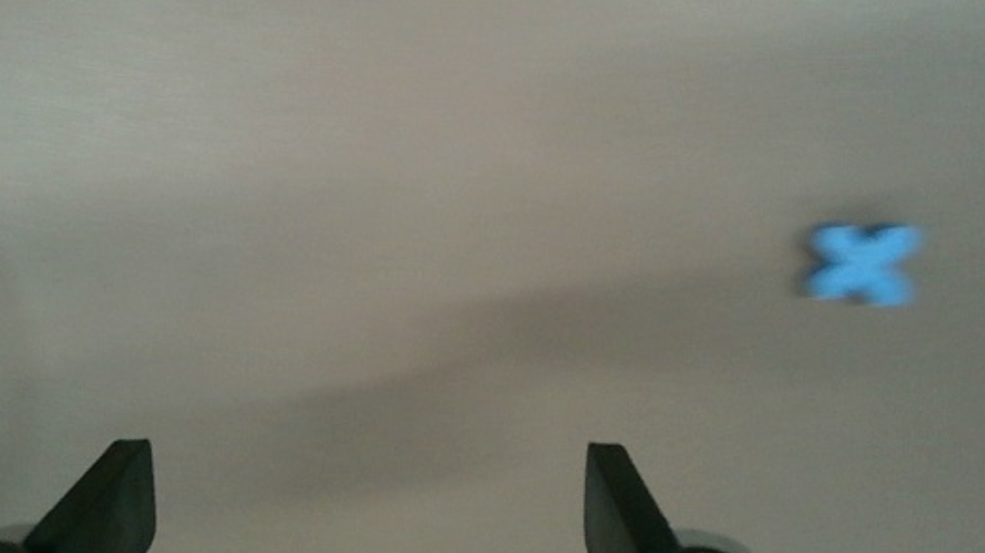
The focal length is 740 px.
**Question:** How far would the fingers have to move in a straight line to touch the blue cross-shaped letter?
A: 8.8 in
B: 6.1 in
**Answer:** B

